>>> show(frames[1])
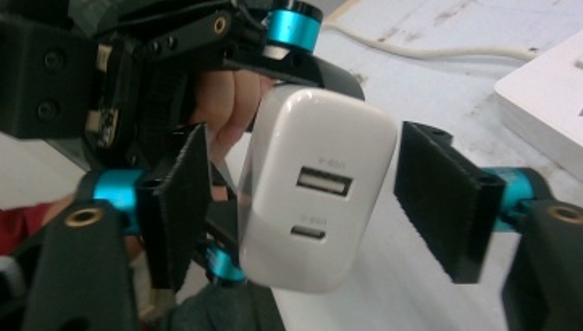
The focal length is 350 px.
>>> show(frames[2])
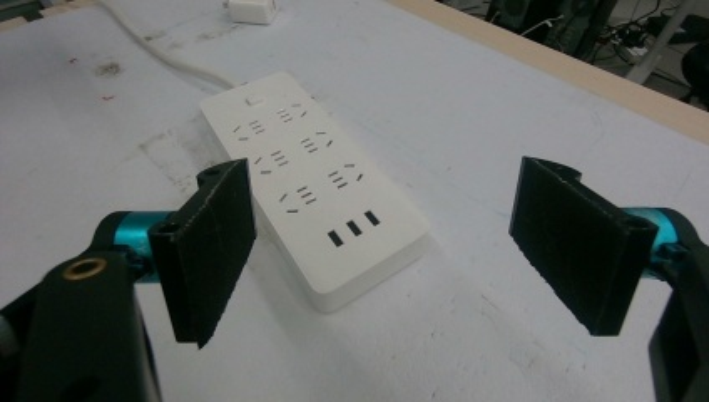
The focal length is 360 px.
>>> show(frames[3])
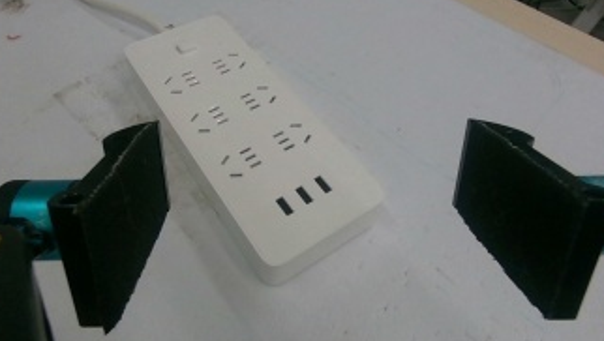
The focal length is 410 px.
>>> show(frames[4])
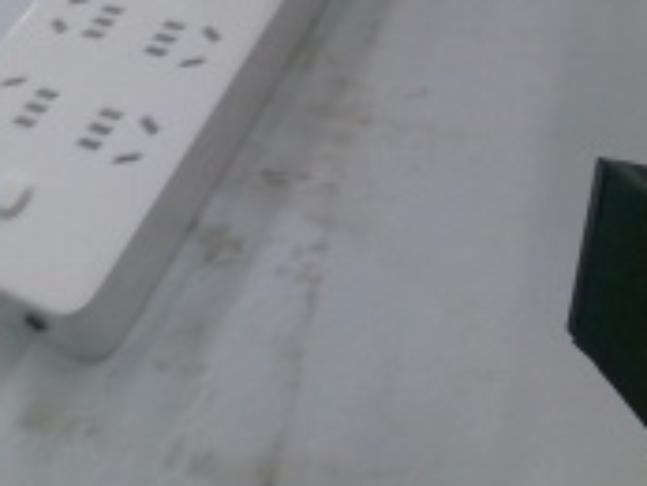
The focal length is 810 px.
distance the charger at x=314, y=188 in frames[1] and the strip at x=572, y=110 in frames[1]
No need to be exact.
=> Around 0.16 m, point to point.
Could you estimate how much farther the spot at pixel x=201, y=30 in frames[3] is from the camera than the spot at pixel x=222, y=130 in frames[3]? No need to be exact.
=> The gap is 0.06 m.
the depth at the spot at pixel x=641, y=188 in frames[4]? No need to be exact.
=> Somewhere near 0.10 m.
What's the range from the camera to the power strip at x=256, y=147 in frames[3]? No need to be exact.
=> 0.25 m from the camera.
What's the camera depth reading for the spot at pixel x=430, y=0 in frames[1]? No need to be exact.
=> 0.40 m or so.
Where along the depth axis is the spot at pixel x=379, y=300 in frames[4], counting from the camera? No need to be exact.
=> Roughly 0.24 m.
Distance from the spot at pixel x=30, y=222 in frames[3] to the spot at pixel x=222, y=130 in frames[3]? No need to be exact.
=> Close to 0.18 m.
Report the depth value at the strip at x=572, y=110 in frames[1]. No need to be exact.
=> 0.18 m.
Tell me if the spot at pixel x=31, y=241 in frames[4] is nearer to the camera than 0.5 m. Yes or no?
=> Yes
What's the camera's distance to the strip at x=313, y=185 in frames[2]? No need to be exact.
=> That's 0.25 m.
